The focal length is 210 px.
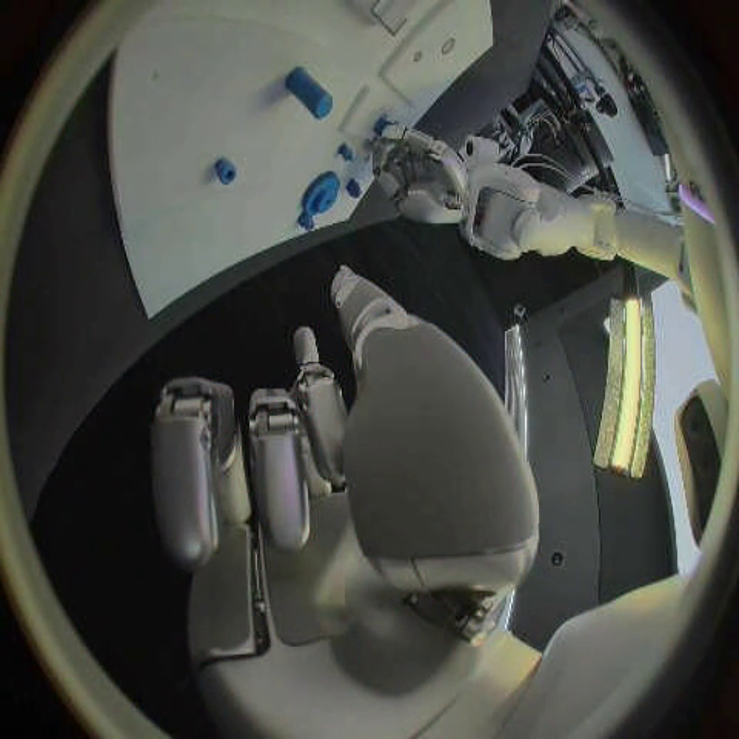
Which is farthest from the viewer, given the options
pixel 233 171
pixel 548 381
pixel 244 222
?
pixel 548 381

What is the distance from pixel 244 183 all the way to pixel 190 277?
0.334 ft

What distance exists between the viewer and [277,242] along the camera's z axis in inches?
10.66

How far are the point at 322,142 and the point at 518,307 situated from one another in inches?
105.84

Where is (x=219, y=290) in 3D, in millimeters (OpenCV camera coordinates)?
(-206, -90, 244)

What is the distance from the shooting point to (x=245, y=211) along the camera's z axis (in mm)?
171

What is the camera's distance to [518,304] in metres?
2.026

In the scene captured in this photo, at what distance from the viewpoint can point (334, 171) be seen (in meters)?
0.234

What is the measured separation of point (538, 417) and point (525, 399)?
0.222 m

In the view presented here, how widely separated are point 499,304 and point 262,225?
2650 mm

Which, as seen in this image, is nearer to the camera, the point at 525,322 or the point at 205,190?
the point at 205,190

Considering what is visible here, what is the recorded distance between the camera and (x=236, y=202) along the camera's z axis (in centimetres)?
15.0

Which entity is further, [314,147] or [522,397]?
[522,397]

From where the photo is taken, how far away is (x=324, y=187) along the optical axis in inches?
8.99

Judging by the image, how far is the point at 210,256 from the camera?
0.174 metres

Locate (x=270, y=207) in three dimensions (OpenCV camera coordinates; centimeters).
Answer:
(-10.9, -15.1, 19.8)

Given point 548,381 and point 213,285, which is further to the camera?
point 548,381

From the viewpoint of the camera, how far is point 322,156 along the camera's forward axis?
191 millimetres

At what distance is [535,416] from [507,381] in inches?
18.89

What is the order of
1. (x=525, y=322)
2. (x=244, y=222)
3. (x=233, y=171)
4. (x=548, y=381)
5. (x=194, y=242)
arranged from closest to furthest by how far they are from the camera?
(x=233, y=171)
(x=194, y=242)
(x=244, y=222)
(x=548, y=381)
(x=525, y=322)

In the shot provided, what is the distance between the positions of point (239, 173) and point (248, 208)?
48 mm

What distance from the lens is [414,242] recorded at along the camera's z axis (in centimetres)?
128.7

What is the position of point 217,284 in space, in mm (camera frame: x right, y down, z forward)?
(-198, -93, 230)
